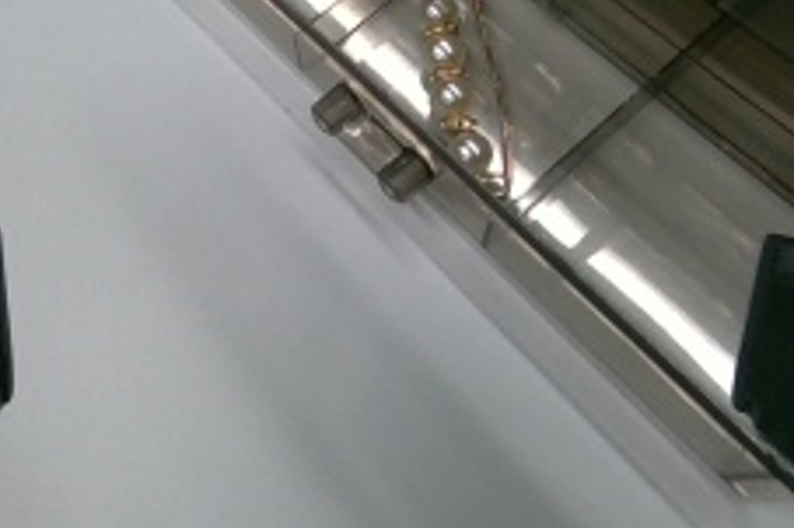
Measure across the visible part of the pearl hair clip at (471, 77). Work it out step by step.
Actual span ~ 1.9 cm
Edge pixels: (428, 87), (497, 72)
Span in the image = sqrt((497 - 428)**2 + (87 - 72)**2) = 71 px
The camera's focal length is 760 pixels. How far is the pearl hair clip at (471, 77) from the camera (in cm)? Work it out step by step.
Depth = focal length * actual span / span in the image = 760 * 1.9 / 71 = 20.3 cm
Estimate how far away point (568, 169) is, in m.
0.195
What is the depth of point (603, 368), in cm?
17.6
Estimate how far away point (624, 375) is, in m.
0.169
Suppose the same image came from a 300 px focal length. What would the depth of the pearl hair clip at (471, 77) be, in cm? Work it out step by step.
Depth = focal length * actual span / span in the image = 300 * 1.9 / 71 = 8.0 cm
